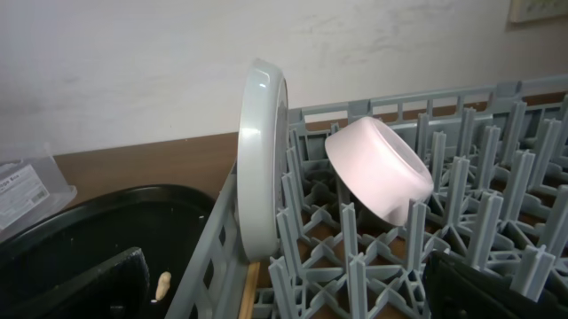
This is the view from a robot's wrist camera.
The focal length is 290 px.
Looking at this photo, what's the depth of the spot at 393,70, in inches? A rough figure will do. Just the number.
22
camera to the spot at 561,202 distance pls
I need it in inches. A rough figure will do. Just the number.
9
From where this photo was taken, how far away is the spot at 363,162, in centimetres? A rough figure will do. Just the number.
26
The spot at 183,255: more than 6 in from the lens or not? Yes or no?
Yes
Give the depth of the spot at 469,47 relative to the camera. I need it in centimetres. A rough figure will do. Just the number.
53
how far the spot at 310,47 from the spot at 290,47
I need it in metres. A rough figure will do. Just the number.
0.04
